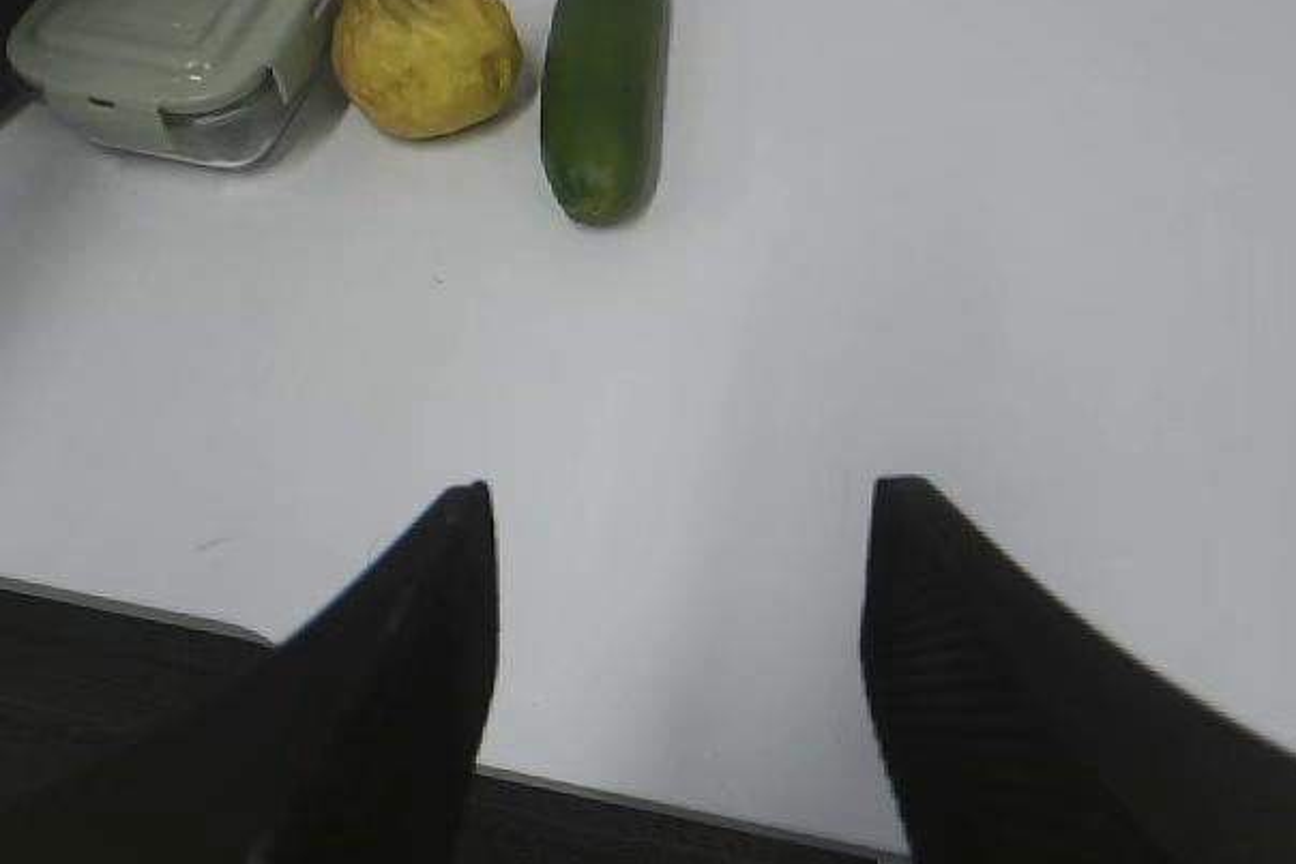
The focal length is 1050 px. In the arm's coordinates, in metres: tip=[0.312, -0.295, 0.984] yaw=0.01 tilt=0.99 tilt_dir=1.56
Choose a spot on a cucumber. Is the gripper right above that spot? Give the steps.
Cucumber: at (604, 61)
Where the gripper would land: (643, 820)
Error right in the image ≈ -0.019 m
Error up in the image ≈ 0.275 m
Image right, in the arm's axes = (cos(yaw), sin(yaw)) = (cos(0.01), sin(0.01)) = (1.000, 0.010)
Image up, in the arm's axes = (-sin(yaw), cos(yaw)) = (-0.010, 1.000)
Move = error right * image right + error up * image up = -0.019 * (1.000, 0.010) + 0.275 * (-0.010, 1.000) = (-0.022, 0.275) m
New position = tip + move = (0.312, -0.295) + (-0.022, 0.275) = (0.290, -0.020) m
Distance to move = sqrt((-0.022)^2 + 0.275^2) = 0.276 m
Lined up (within 0.02 m)? 0.276 >= 0.02, so no
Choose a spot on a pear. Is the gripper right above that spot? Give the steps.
Pear: at (425, 43)
Where the gripper would land: (643, 820)
Error right in the image ≈ -0.087 m
Error up in the image ≈ 0.268 m
Image right, in the arm's axes = (cos(yaw), sin(yaw)) = (cos(0.01), sin(0.01)) = (1.000, 0.010)
Image up, in the arm's axes = (-sin(yaw), cos(yaw)) = (-0.010, 1.000)
Move = error right * image right + error up * image up = -0.087 * (1.000, 0.010) + 0.268 * (-0.010, 1.000) = (-0.090, 0.267) m
New position = tip + move = (0.312, -0.295) + (-0.090, 0.267) = (0.222, -0.028) m
Distance to move = sqrt((-0.090)^2 + 0.267^2) = 0.282 m
Lined up (within 0.02 m)? 0.282 >= 0.02, so no
